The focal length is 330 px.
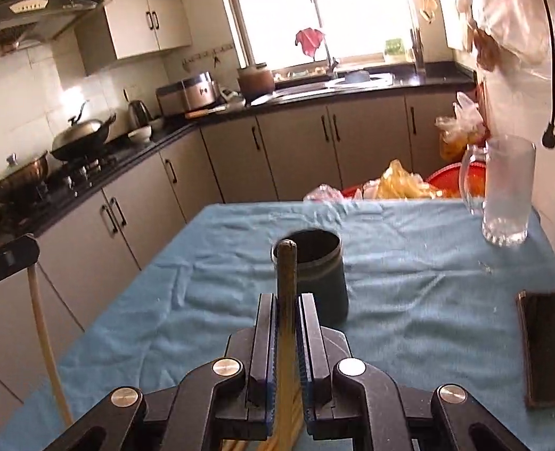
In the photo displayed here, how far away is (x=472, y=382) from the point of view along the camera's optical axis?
26.4 cm

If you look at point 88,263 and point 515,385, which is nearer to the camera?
point 515,385

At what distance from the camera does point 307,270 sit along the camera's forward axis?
34.5cm

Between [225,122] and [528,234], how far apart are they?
1.544m

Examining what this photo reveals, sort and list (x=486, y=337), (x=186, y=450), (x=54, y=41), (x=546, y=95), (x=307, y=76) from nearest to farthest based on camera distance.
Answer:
(x=186, y=450)
(x=486, y=337)
(x=546, y=95)
(x=54, y=41)
(x=307, y=76)

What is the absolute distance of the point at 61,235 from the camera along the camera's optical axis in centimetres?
98.7

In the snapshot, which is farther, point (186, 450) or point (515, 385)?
point (515, 385)

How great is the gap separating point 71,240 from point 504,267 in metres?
1.256

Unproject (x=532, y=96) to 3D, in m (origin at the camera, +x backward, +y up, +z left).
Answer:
(-0.580, 0.315, -0.630)

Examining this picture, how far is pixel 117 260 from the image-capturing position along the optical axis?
1236 mm

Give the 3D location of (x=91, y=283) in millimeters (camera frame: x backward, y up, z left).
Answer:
(-1107, -228, 717)

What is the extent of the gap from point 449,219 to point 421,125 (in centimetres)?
100.7

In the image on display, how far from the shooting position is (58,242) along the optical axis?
0.974m

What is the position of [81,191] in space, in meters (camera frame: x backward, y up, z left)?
(-1.094, 0.126, 0.753)

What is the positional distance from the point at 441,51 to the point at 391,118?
0.646 metres

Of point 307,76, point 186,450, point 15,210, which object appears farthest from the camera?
point 307,76

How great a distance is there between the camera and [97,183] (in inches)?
45.34

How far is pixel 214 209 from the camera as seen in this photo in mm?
765

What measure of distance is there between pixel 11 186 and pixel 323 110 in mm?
1400

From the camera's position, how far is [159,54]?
1953 mm

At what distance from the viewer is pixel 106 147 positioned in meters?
1.534

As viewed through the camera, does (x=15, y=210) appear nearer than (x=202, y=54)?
Yes

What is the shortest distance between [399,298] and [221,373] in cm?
37.0
